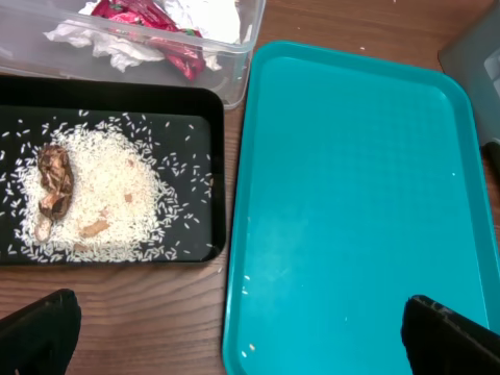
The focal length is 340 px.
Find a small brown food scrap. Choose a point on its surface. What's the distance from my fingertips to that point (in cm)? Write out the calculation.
Where the fingertips would meet: pixel (239, 308), depth ≈ 9.5 cm
Small brown food scrap: pixel (55, 170), depth ≈ 31.7 cm
Forward = object depth − fingertip depth = 31.7 − 9.5 = 22.2 cm
Right of the fingertips ≈ -17.5 cm
Down from the fingertips ≈ -5.1 cm
Straight-line distance = √(forward² + right² + down²) = √(22.2² + (-17.5)² + (-5.1)²) = 28.7 cm
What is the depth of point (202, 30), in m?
0.393
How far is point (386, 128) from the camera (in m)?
0.434
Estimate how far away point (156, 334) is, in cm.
31.0
